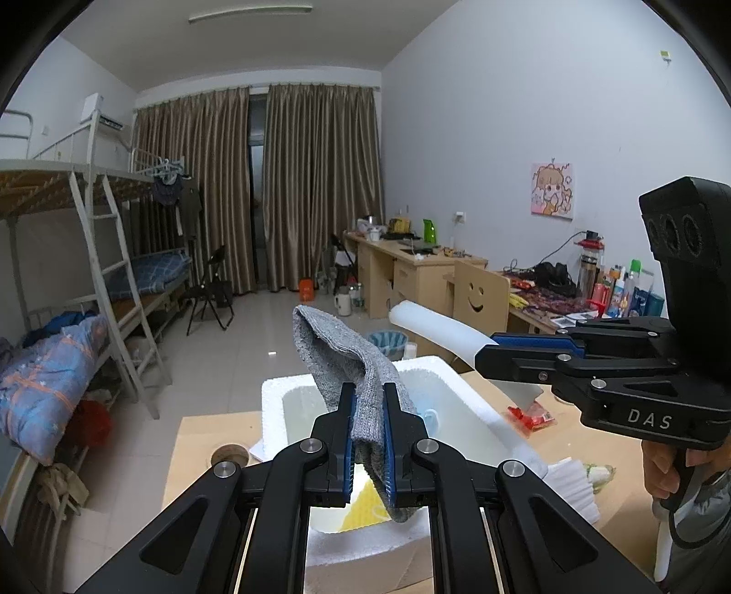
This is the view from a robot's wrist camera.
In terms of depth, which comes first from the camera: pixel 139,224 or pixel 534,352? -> pixel 534,352
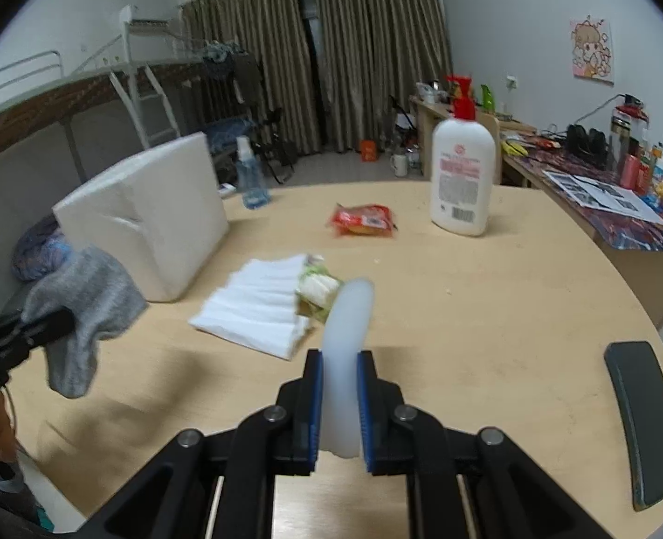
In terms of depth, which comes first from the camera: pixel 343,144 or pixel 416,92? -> pixel 416,92
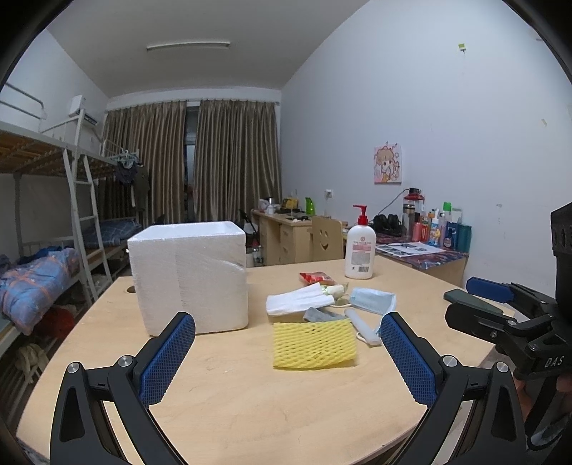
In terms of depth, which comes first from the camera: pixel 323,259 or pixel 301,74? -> pixel 323,259
